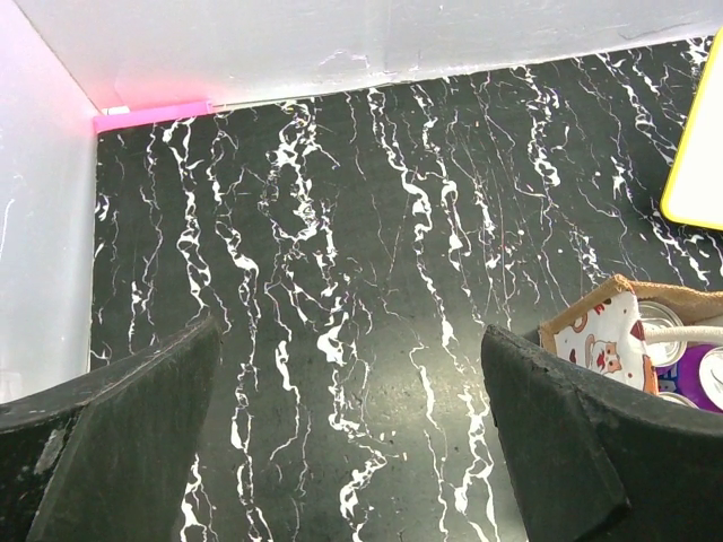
- Roughly how far is point (689, 218) from point (192, 208) in the actual scene?
(A) 29.7 centimetres
(B) 57.5 centimetres
- B
- Work out whether point (164, 207) or point (90, 403) is the more distant one.
(A) point (164, 207)
(B) point (90, 403)
- A
- Find the difference in distance from the camera, point (192, 208) versus point (23, 227).
(A) 22.2 centimetres
(B) 15.8 centimetres
(C) 11.3 centimetres
(D) 31.1 centimetres
- C
